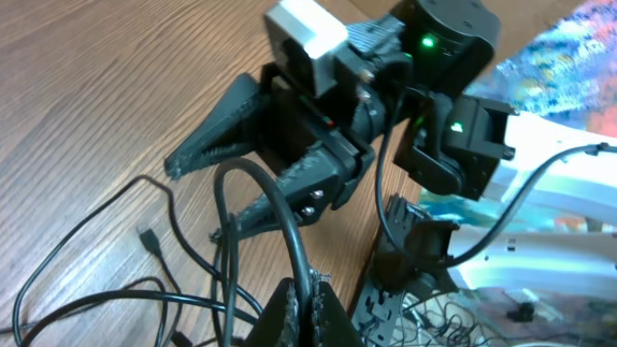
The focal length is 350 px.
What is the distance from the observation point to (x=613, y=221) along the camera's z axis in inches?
10.79

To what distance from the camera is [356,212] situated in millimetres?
597

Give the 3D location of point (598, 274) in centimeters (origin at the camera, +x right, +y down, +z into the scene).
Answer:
(27.1, 9.5, 32.3)

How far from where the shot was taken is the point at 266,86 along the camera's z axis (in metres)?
0.242

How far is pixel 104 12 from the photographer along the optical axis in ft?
1.739

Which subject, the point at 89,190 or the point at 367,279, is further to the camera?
the point at 367,279

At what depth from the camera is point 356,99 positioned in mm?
202

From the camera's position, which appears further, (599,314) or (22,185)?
(599,314)

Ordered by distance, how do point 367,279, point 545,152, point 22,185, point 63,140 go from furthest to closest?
point 367,279, point 63,140, point 22,185, point 545,152

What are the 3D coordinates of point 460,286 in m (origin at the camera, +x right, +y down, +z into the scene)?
(0.181, 0.134, 0.414)

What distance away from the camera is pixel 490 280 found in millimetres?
387

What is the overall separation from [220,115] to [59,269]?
1.012 ft

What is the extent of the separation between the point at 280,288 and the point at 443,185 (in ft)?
0.750

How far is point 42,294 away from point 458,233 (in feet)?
1.536

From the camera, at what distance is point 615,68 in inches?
28.44

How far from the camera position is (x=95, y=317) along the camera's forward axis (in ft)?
1.249

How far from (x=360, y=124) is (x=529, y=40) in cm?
70.8

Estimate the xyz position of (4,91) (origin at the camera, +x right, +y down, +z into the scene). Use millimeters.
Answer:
(-374, -101, 426)

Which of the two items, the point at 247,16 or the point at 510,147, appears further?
the point at 247,16

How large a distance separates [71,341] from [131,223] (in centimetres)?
13.6

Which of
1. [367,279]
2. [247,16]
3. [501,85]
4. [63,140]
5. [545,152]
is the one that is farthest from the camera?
[501,85]

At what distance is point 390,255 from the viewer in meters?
0.512

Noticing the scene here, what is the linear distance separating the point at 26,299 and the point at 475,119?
0.469m
